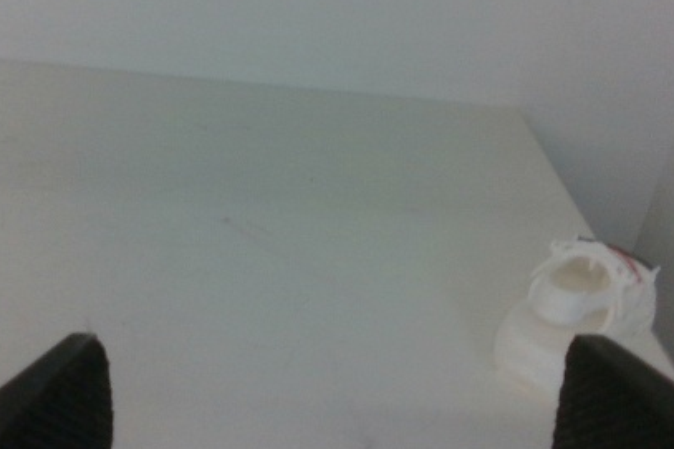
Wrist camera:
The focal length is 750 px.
How far is the white shoe at (578, 320) from the end of the gripper fingers?

roughly 27.0 centimetres

